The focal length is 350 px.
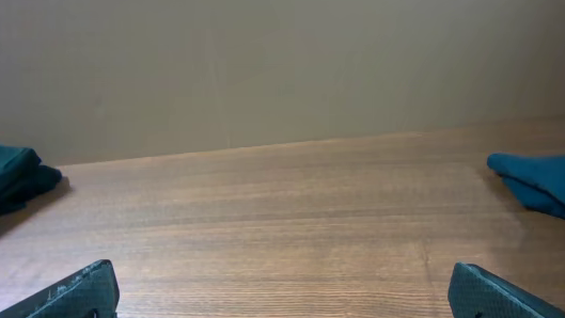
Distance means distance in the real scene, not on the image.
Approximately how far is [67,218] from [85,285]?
53.6 centimetres

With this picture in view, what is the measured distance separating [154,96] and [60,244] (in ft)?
0.941

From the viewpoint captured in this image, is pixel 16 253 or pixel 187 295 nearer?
pixel 187 295

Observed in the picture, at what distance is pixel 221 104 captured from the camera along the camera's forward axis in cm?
62.2

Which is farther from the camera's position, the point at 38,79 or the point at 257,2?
the point at 38,79

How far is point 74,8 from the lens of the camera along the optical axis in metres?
0.569

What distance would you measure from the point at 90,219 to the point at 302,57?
0.411m

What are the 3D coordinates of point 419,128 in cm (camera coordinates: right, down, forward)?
(23.9, -5.3, 59.8)

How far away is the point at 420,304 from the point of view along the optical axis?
29.4 cm

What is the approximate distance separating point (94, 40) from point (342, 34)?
1.375 feet

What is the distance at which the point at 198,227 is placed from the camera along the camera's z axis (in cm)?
45.2

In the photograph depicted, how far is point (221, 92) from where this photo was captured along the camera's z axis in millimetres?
611

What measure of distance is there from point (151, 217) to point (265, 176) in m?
0.176

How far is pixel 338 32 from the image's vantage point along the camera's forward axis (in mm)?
537

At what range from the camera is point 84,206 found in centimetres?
55.8

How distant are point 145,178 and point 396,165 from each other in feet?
1.383

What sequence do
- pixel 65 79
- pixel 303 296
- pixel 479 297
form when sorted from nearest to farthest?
pixel 479 297 < pixel 303 296 < pixel 65 79

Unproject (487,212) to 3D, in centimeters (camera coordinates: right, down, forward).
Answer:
(22.9, 6.0, 38.0)

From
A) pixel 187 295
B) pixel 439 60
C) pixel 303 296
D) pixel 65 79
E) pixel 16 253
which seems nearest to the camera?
pixel 303 296

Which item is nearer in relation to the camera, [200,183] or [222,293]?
[222,293]

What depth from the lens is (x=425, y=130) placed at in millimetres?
591

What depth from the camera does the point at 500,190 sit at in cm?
41.0

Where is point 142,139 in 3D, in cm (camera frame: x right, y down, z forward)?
(-27.2, -3.9, 67.9)
